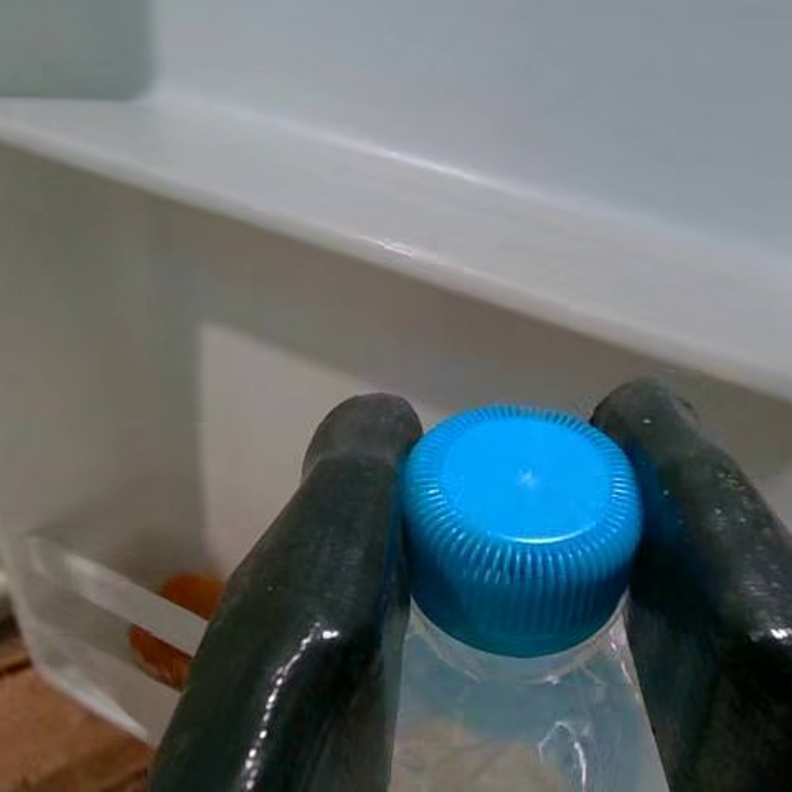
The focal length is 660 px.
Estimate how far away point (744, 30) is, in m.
0.176
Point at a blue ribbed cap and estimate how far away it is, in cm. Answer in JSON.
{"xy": [520, 494], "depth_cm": 7.5}
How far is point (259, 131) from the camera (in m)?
0.255
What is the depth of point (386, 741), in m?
0.066
